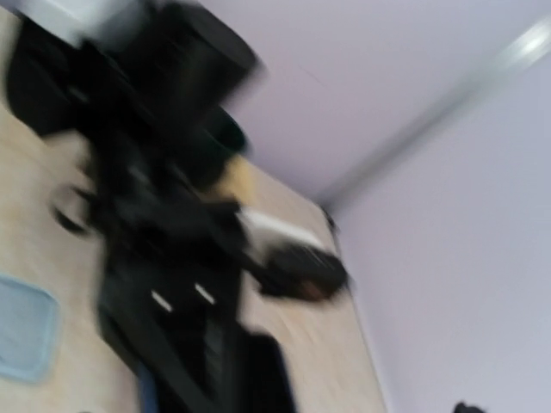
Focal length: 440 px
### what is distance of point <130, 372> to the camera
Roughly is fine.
35 cm

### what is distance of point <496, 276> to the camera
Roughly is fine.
60 cm

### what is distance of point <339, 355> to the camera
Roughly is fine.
59 cm

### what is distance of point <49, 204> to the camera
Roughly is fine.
39 cm

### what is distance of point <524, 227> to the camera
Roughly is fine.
60 cm

